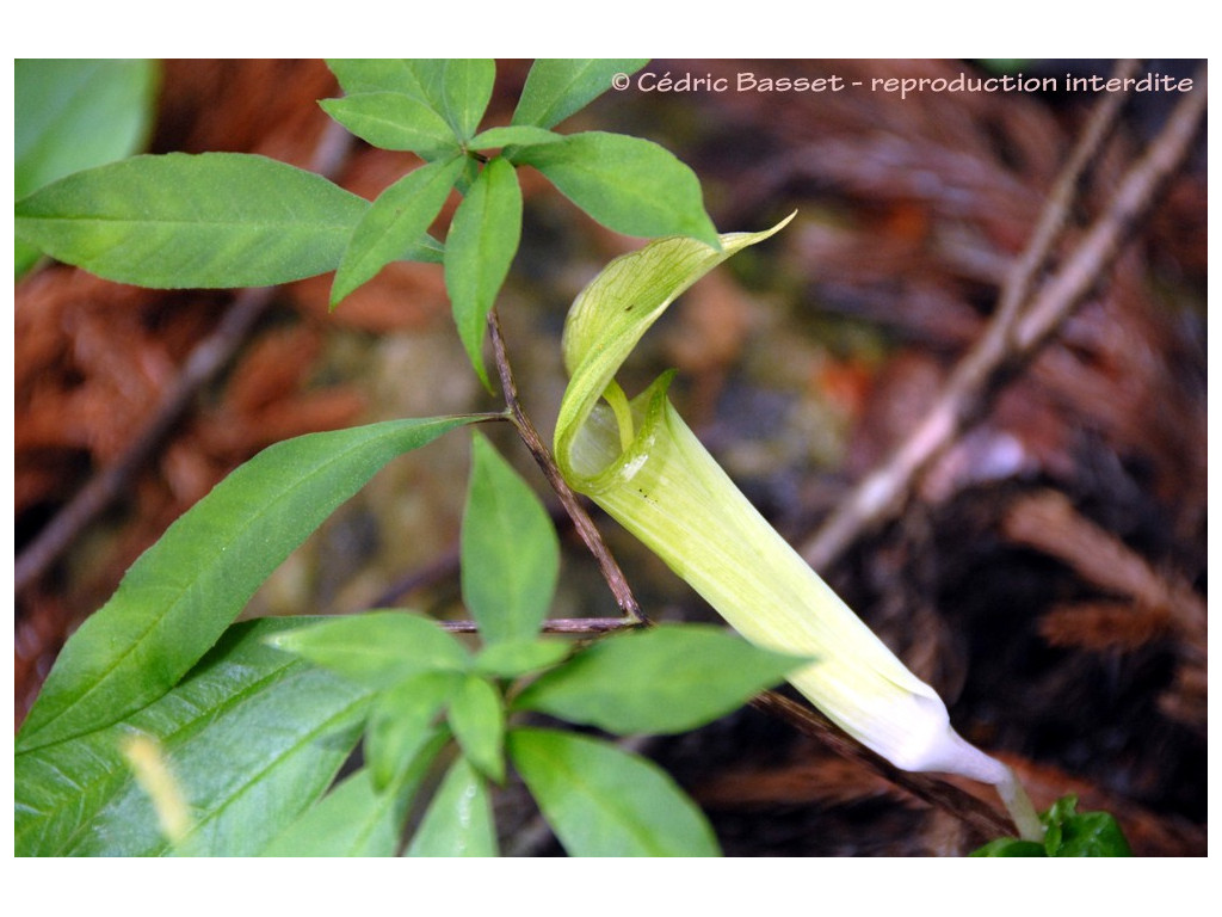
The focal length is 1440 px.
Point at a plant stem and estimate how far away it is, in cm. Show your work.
Position in the image: (561, 485)
Opposite edges: (488, 315), (637, 623)
Apparent size = √((637 − 488)² + (623 − 315)²) = 342 px
Real size ≈ 5.2 cm
Distance = focal length × real size / apparent size = 1440 × 5.2 / 342 = 21.9 cm
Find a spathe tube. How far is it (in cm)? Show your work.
Position in the image: (730, 530)
Opposite edges: (569, 311), (1024, 834)
Apparent size = √((1024 − 569)² + (834 − 311)²) = 693 px
Real size ≈ 10.4 cm
Distance = focal length × real size / apparent size = 1440 × 10.4 / 693 = 21.6 cm
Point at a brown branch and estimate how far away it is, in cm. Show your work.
Position in the image: (1018, 319)
Opposite edges: (824, 565), (1205, 81)
Apparent size = √((1205 − 824)² + (565 − 81)²) = 616 px
Real size ≈ 12.0 cm
Distance = focal length × real size / apparent size = 1440 × 12.0 / 616 = 28.1 cm
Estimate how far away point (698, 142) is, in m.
0.267
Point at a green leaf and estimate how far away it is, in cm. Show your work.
Position in the image: (207, 574)
Opposite edges: (16, 744), (470, 417)
Apparent size = √((470 − 16)² + (744 − 417)²) = 560 px
Real size ≈ 8.5 cm
Distance = focal length × real size / apparent size = 1440 × 8.5 / 560 = 21.9 cm
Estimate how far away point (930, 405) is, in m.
0.282
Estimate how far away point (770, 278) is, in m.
0.279
